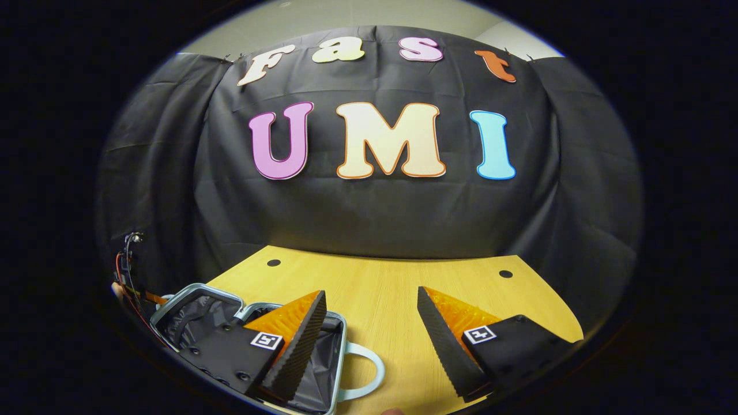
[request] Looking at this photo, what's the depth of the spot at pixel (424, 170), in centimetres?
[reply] 58.0
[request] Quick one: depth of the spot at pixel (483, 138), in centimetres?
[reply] 52.9
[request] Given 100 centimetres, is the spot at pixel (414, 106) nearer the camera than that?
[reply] Yes
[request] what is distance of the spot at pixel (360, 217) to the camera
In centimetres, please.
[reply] 63.4
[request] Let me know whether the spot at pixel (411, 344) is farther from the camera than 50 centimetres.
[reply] No
